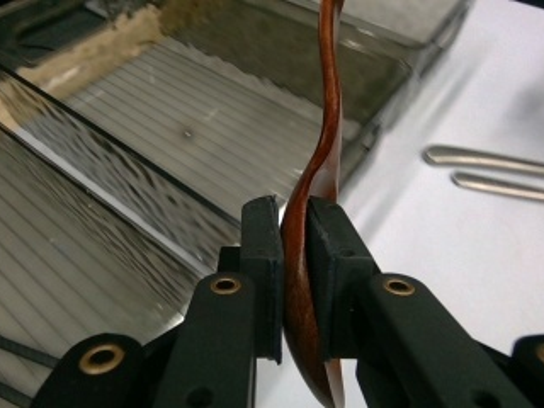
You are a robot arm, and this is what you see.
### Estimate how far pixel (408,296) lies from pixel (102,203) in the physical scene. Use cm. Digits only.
13.7

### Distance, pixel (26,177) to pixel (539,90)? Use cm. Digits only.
43.1

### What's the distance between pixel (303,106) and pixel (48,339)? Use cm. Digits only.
24.1

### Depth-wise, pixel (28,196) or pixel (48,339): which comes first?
pixel (48,339)

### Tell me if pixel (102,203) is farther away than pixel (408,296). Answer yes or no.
yes

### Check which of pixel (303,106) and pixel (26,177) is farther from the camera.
pixel (303,106)

